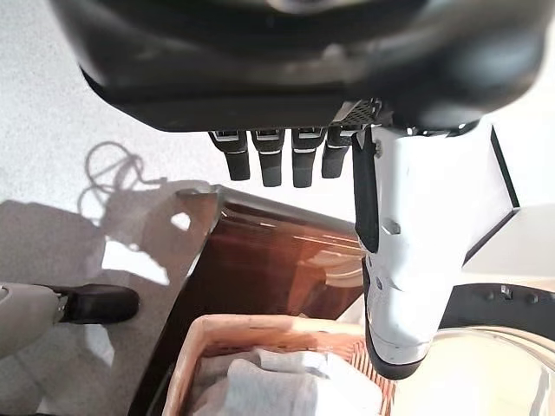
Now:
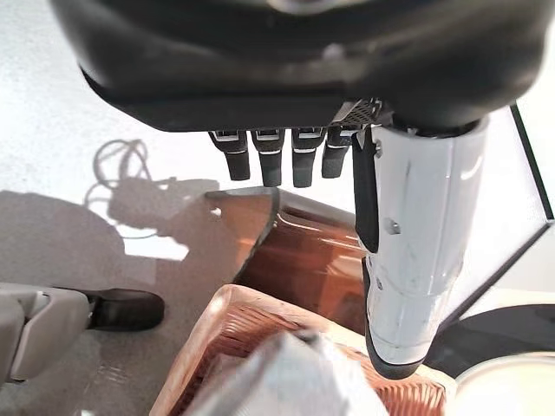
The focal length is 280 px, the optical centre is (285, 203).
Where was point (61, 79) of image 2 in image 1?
[30, 86]
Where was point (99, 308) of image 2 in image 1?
[74, 302]
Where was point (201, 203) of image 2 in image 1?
[173, 201]
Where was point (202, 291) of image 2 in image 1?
[176, 284]
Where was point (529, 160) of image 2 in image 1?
[495, 153]
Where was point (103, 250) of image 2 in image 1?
[78, 248]
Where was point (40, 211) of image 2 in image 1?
[14, 213]
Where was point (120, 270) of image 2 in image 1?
[94, 267]
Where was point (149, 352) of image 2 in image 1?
[126, 342]
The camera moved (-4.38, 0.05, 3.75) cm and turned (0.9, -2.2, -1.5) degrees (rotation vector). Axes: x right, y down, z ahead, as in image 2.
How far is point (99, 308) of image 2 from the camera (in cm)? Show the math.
Match in image 1: (74, 302)
Lens distortion: small
Corrected for the turn = (74, 302) rotated by (-0.9, 2.2, 1.5) degrees = (87, 299)
Disparity in x = 87 - 99 = -12 px
Pixels from centre = 87 - 285 = -198 px
Depth = (focal length × move right - pixels from centre × move ahead) / disparity = (280 × (-4.38) - (-198) × 3.75) / (-12) = (-1226.4 - (-742.5)) / (-12) = -483.9 / (-12) = 40.3 cm
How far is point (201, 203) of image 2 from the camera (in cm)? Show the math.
Match in image 1: (173, 201)
Lens distortion: small
Corrected for the turn = (173, 201) rotated by (-0.9, 2.2, 1.5) degrees = (185, 203)
Disparity in x = 185 - 201 = -16 px
Pixels from centre = 185 - 285 = -100 px
Depth = (focal length × move right - pixels from centre × move ahead) / disparity = (280 × (-4.38) - (-100) × 3.75) / (-16) = (-1226.4 - (-375)) / (-16) = -851.4 / (-16) = 53.2 cm
